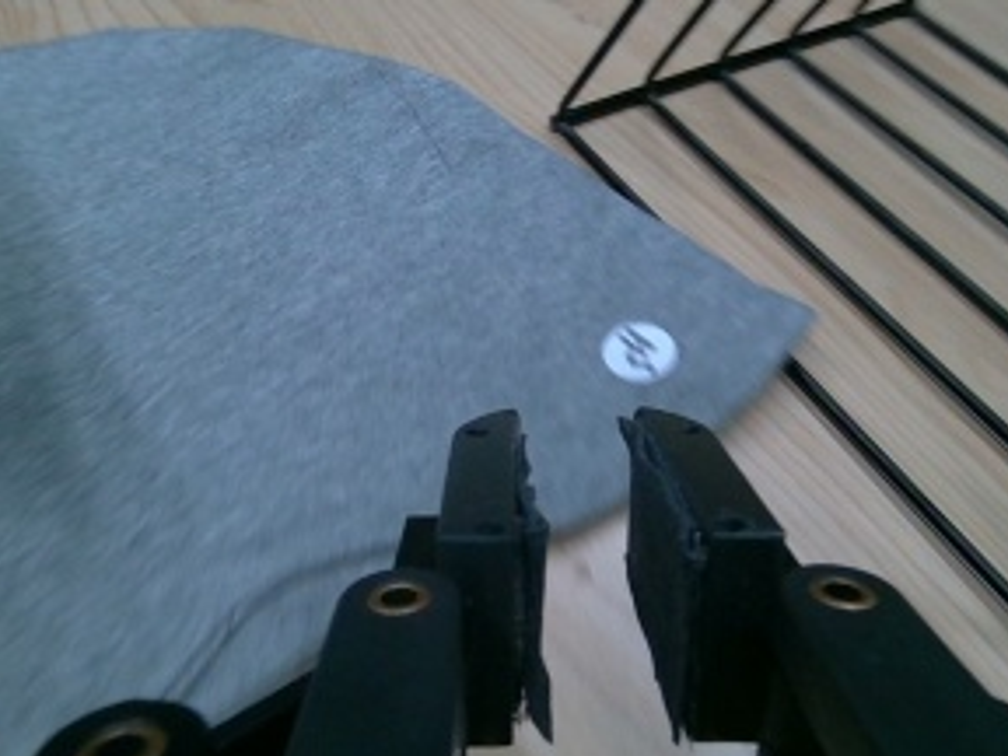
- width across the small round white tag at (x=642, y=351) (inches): 0.7
